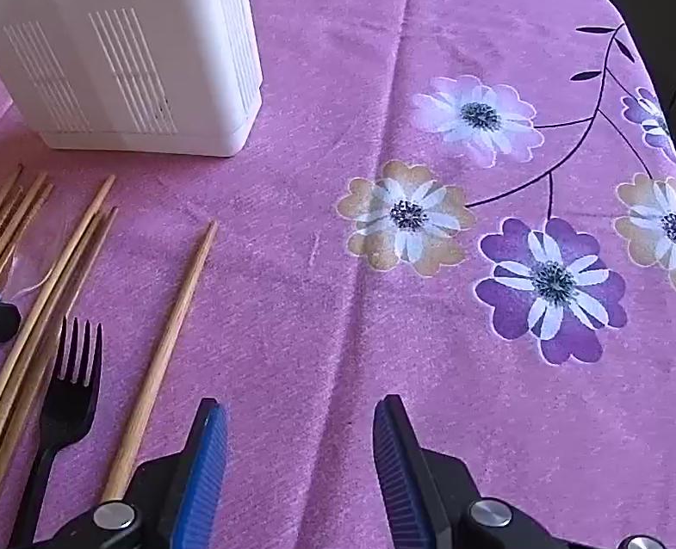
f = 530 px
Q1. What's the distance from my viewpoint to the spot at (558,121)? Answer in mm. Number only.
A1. 275

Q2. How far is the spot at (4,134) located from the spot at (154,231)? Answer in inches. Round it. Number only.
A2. 6

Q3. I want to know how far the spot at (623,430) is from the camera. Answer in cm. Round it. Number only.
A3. 18

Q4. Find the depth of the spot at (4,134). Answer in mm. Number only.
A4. 296

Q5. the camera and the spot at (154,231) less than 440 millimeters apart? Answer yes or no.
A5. yes

